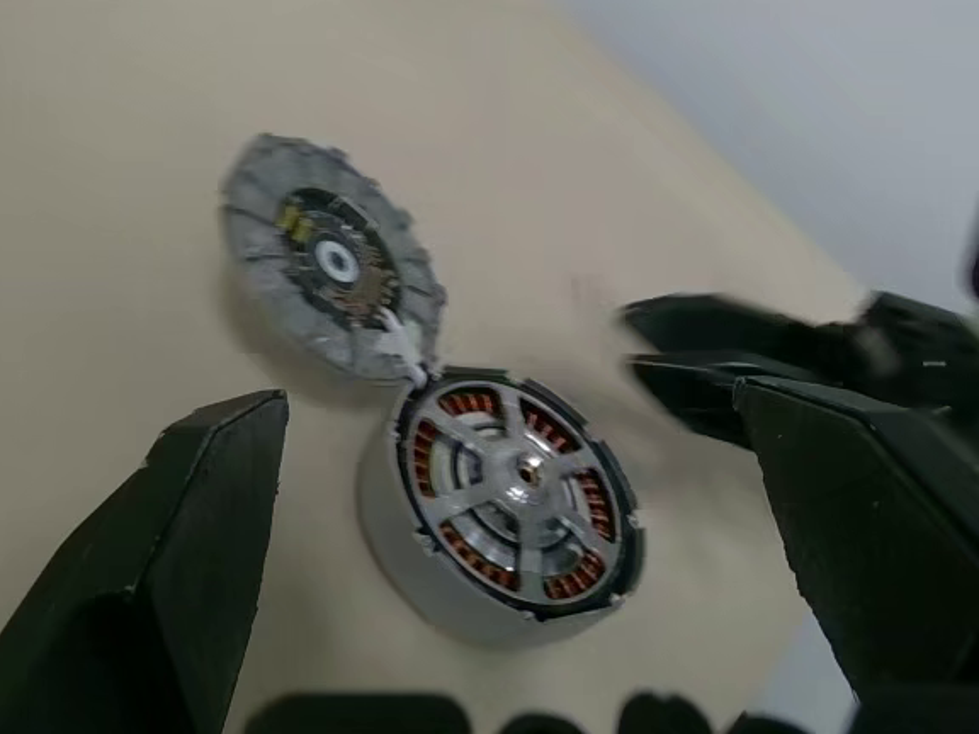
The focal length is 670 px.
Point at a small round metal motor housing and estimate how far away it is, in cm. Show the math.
Pixel: (497, 512)
Edges: (426, 386), (568, 636)
Span in the image = √((568 − 426)² + (636 − 386)²) = 288 px
True span ≈ 8.3 cm
Depth = focal length × true span ÷ span in the image = 670 × 8.3 ÷ 288 = 19.3 cm
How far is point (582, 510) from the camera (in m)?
0.212
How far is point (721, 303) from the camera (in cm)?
23.0
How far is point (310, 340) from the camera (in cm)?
18.8
